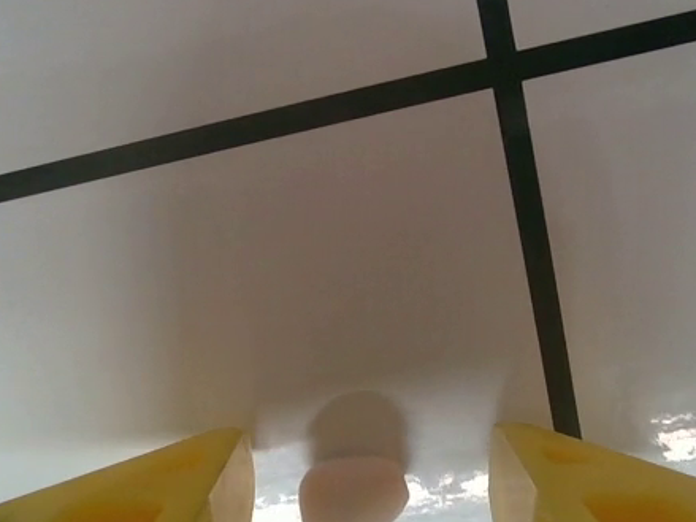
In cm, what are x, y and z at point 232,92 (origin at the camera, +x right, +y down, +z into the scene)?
(-1.6, -2.3, 8.6)

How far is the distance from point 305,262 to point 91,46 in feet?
0.140

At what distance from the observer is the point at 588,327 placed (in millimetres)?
93

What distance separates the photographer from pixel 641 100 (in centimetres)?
8.3

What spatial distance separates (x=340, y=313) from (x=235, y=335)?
0.017 meters

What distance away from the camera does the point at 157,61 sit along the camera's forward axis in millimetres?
86

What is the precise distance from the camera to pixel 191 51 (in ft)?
0.280

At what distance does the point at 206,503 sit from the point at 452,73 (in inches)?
2.43

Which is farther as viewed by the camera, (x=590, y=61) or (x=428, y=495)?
(x=428, y=495)

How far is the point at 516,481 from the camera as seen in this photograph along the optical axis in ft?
0.262

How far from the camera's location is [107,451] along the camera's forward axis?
10.4 cm

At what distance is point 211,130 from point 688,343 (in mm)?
76

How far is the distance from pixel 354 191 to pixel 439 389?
0.110ft

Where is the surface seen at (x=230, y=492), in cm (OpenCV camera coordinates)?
(-1.5, 3.0, 8.3)

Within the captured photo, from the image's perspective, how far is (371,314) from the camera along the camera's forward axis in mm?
94

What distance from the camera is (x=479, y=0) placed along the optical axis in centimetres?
8.1

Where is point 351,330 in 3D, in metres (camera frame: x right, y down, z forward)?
(0.000, 0.010, 0.095)

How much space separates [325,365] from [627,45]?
0.063 metres

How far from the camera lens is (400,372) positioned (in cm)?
9.7
